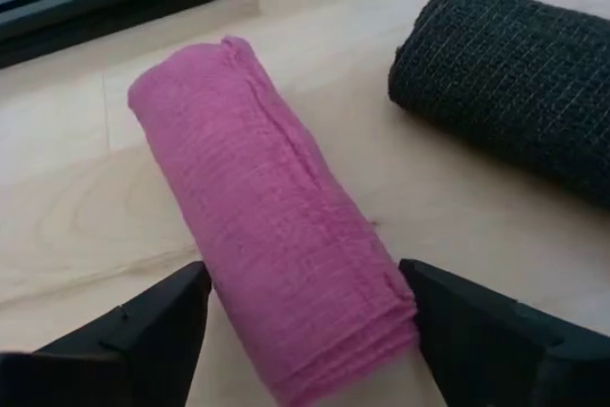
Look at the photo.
1. Sideways distance, fingertips to the black roll located at (x=520, y=92)? Reply in plain English.
That's 0.058m right.
2. Looking at the image, is the pink roll located at (x=270, y=215) situated on the gripper's left or right? Reply in plain English.
It's left for the pink roll located at (x=270, y=215).
3. Up or down in my own frame, to aim at the pink roll located at (x=270, y=215)? Reply in plain English.
Up from the camera's view.
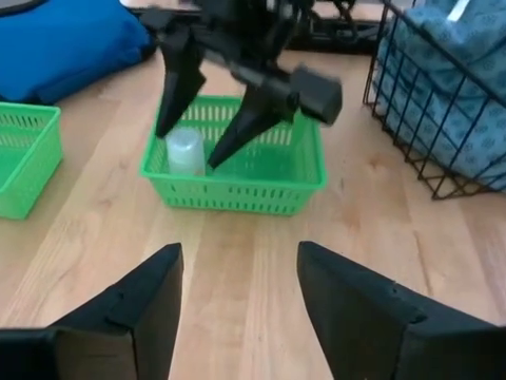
4. Sideways distance, fingertips to the white round-topped vial? Reply in plain English.
That's 0.032m left.
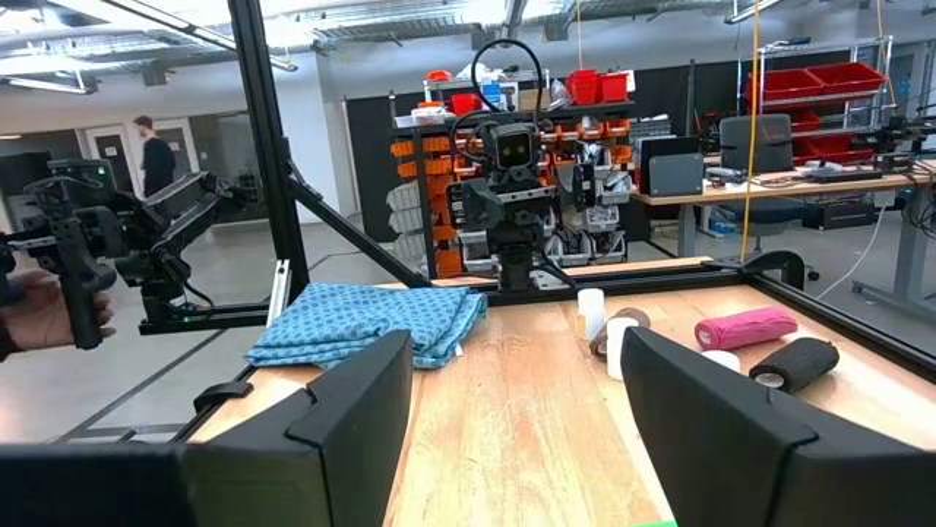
5. Sideways distance, fingertips to the black cylinder? Reply in plain English.
That's 0.286m right.
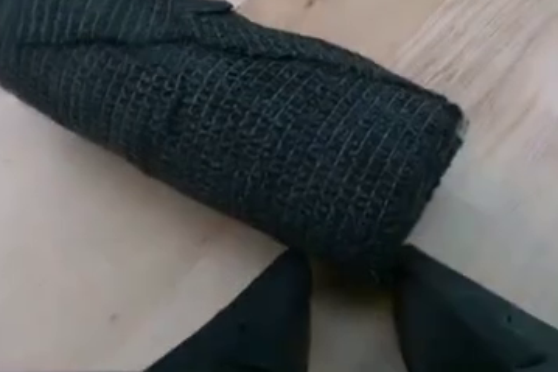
6. Sideways distance, fingertips to the black roll? Reply in plain English.
That's 0.026m left.
